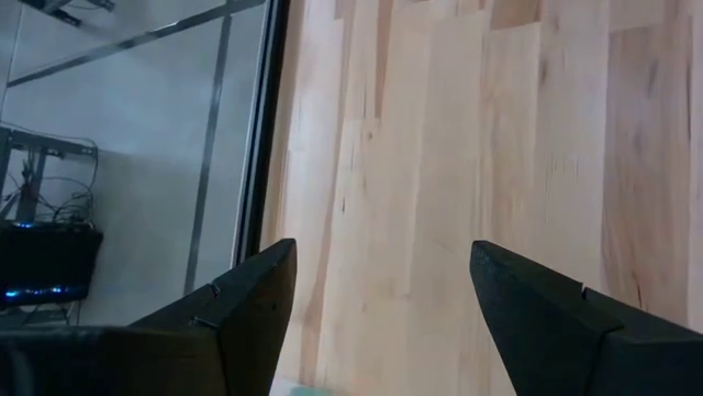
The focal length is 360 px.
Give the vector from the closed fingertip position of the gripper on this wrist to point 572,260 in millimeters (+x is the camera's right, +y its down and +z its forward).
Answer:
(143, 22, 137)

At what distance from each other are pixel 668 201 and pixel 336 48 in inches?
12.42

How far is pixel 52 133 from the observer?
2.92 meters

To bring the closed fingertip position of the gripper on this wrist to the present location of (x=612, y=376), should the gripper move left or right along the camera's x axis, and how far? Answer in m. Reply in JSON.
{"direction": "right", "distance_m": 0.032}

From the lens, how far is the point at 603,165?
244 millimetres

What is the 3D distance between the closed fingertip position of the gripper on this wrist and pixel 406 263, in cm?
20.6

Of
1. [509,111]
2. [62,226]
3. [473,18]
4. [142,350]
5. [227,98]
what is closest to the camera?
[142,350]

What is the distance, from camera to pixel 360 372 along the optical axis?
0.32 metres

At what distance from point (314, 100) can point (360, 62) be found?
0.06 m

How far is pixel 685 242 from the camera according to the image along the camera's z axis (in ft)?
0.71

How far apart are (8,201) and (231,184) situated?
5.596 feet

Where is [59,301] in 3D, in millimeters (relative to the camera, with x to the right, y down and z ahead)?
(-1744, 595, 2085)

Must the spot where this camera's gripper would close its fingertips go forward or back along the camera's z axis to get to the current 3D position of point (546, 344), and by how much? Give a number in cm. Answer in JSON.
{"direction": "back", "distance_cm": 3.7}

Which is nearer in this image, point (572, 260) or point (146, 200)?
point (572, 260)

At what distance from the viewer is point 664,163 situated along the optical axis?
227 millimetres

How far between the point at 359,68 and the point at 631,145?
0.24 m

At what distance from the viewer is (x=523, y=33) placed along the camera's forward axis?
28.3cm

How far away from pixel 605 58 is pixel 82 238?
263.9cm

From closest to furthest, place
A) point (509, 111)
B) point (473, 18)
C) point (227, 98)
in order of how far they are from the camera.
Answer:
point (509, 111) → point (473, 18) → point (227, 98)

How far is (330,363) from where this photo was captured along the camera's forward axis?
0.34 meters

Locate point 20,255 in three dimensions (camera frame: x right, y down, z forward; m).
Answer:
(-1.818, 0.296, 1.917)

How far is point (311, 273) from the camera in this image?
361 mm

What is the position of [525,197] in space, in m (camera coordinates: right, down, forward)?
(0.130, -0.003, 0.268)

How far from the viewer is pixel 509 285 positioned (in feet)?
0.28

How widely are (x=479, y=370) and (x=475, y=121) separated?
19.6cm

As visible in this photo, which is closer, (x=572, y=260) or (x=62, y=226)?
(x=572, y=260)

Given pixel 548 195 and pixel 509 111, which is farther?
pixel 509 111
